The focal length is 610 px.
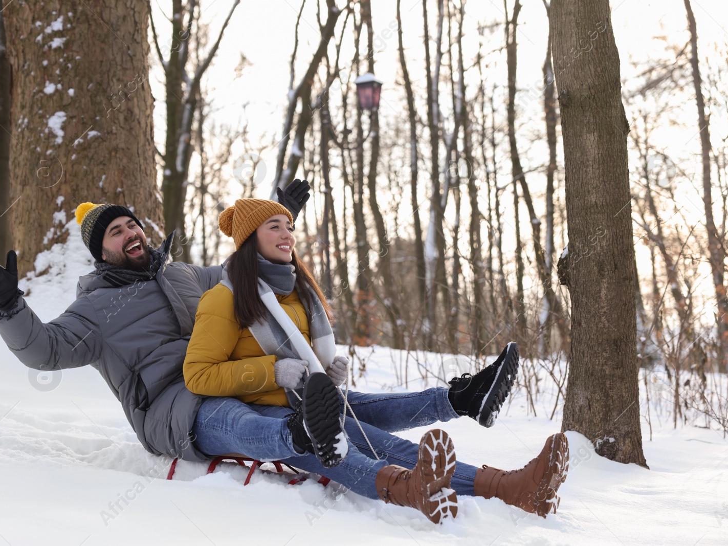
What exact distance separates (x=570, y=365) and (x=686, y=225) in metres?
1.59

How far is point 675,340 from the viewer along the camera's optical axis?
510cm

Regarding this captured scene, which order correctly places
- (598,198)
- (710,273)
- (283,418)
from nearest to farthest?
(283,418), (598,198), (710,273)

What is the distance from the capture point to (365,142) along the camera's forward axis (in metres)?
14.0

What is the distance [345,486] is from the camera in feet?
7.28

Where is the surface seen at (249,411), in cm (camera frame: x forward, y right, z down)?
(230, -43, 52)

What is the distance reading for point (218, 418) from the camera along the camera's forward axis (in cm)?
232

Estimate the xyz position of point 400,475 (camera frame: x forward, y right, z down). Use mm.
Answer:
(2038, 122, 673)

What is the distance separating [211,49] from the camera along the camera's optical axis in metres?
10.7

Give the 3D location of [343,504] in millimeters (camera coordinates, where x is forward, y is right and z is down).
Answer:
(2105, -71, 795)

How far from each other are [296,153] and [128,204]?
5.39 metres

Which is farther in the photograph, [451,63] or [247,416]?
[451,63]

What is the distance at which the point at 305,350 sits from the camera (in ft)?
7.95

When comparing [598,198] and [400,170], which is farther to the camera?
[400,170]

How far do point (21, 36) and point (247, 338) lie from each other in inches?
131

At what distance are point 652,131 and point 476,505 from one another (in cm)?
1400

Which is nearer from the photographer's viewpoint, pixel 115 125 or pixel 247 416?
pixel 247 416

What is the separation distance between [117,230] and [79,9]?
2.32 m

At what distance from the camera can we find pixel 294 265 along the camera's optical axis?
104 inches

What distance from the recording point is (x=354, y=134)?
1476 centimetres

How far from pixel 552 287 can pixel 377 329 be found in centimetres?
171

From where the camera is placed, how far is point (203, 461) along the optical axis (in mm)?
2459

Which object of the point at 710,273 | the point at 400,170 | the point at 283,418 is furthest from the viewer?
the point at 400,170
